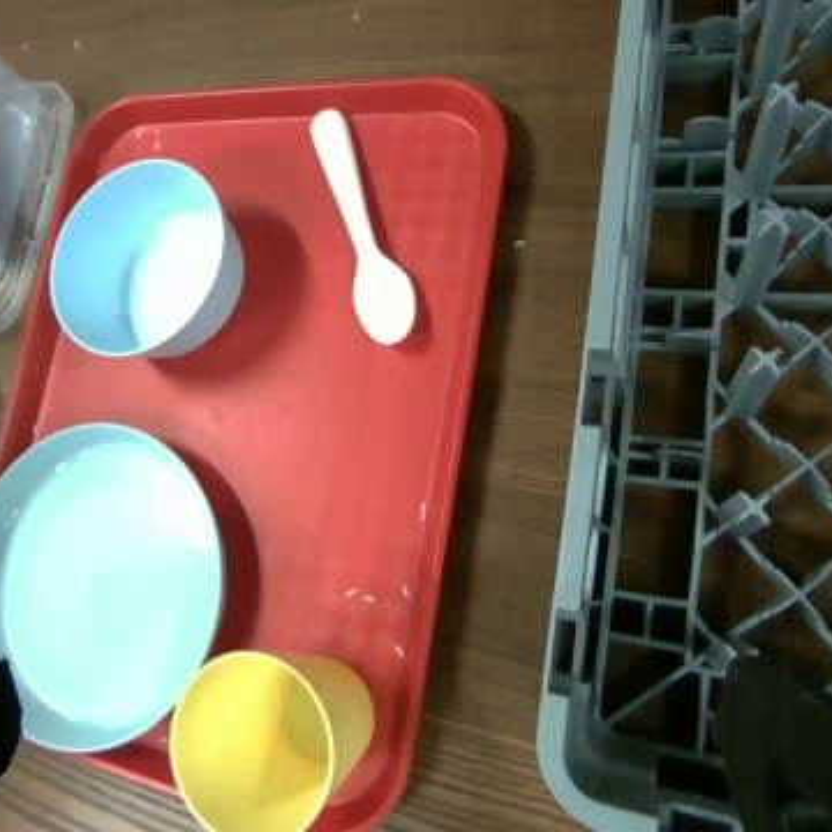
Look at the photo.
From the tips of the fingers, how far forward along the approach axis is the spoon near (x=382, y=280)?
~333 mm
Side offset from my fingertips to the spoon near (x=382, y=280)?
9 mm to the right
Quick one: fingertip distance to the plate near (x=88, y=585)?
~391 mm
